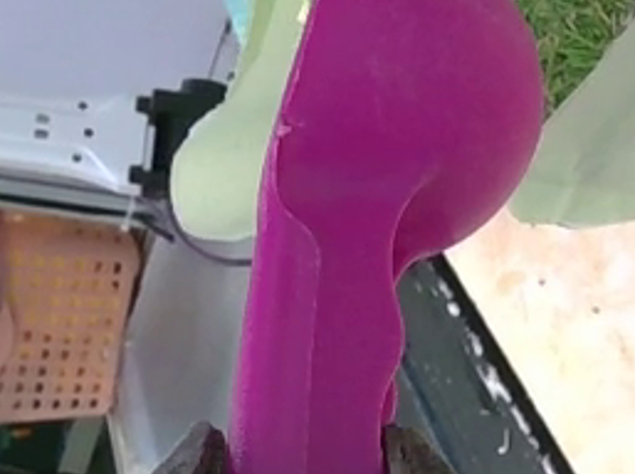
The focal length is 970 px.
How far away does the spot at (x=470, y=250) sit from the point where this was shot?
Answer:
around 56.9 centimetres
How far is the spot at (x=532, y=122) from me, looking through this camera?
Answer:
around 16.0 centimetres
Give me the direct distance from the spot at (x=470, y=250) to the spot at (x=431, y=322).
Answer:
around 5.4 centimetres
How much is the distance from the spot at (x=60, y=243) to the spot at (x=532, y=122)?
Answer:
around 98.2 centimetres
